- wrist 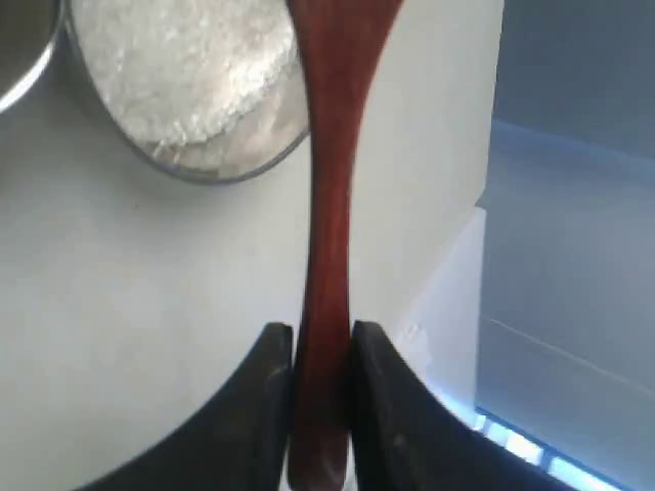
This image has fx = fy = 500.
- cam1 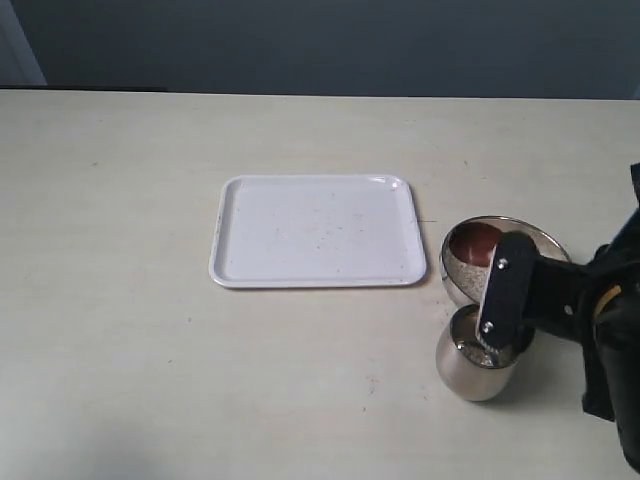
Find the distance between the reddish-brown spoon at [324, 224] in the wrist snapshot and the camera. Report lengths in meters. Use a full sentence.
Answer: The reddish-brown spoon at [324, 224] in the wrist snapshot sits 0.098 metres from the camera.
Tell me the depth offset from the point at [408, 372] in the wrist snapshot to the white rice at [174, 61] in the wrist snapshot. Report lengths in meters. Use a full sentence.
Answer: The depth gap between the point at [408, 372] in the wrist snapshot and the farther white rice at [174, 61] in the wrist snapshot is 0.097 metres.
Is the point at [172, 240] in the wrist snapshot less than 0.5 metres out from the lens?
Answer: Yep.
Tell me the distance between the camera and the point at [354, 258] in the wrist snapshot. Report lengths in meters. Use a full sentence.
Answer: The distance from the camera to the point at [354, 258] in the wrist snapshot is 0.455 metres.
